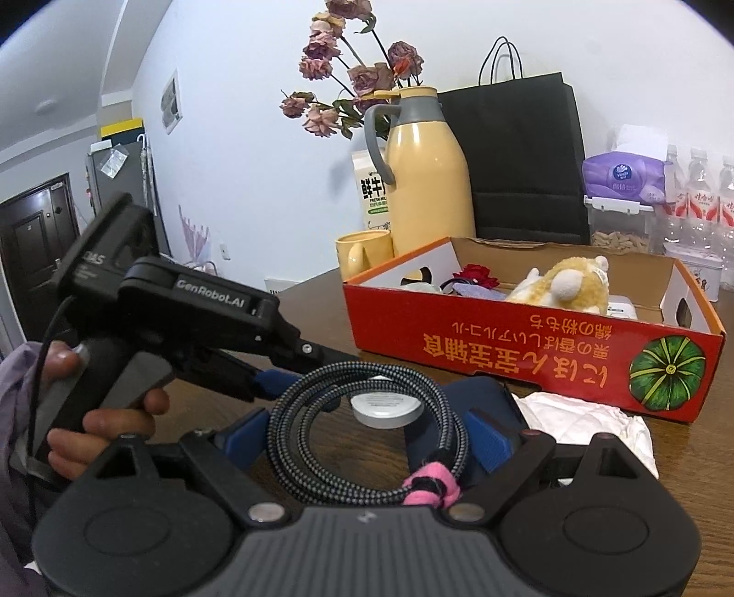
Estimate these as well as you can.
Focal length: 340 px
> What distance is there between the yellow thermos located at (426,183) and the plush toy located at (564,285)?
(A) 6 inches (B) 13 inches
B
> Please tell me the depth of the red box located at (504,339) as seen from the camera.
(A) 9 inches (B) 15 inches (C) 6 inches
A
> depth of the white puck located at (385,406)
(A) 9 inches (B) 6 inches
B
